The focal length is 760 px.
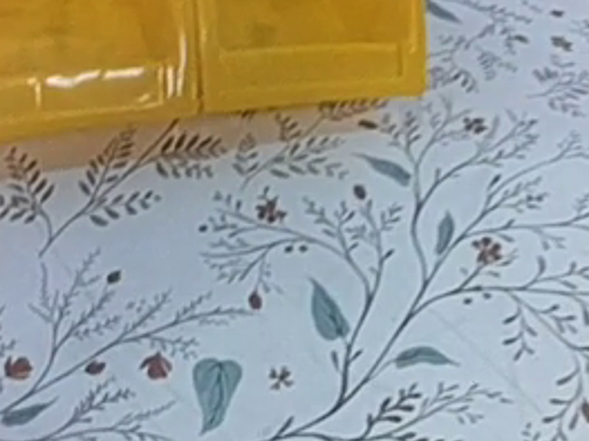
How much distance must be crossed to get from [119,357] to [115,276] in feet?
0.13

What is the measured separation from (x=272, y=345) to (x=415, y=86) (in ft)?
0.53

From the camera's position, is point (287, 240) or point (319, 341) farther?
point (287, 240)

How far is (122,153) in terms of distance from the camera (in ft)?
1.20

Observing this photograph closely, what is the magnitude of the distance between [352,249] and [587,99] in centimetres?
20.9

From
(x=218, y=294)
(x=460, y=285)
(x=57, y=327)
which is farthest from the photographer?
(x=460, y=285)

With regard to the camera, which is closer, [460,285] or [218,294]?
[218,294]

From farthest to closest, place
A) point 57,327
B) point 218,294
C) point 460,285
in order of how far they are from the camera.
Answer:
1. point 460,285
2. point 218,294
3. point 57,327

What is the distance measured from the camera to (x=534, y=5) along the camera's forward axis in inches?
20.47

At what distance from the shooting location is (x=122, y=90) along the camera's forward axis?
0.34 meters

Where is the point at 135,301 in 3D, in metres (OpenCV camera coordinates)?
(-0.067, 0.034, 0.315)

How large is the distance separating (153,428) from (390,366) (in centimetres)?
10.1

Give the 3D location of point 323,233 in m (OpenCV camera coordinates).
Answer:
(0.013, 0.006, 0.353)

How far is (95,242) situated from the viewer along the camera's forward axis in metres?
0.33

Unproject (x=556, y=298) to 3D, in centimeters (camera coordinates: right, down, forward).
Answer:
(12.4, 3.8, 34.6)

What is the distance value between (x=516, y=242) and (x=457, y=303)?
0.05m

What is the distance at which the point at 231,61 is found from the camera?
353 millimetres

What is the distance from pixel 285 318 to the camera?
31.9 cm

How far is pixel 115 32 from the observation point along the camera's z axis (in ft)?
1.39

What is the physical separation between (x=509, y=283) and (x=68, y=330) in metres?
0.20

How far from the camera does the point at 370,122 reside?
0.41 m

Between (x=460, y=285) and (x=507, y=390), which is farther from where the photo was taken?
(x=460, y=285)

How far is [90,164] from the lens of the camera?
0.36 meters
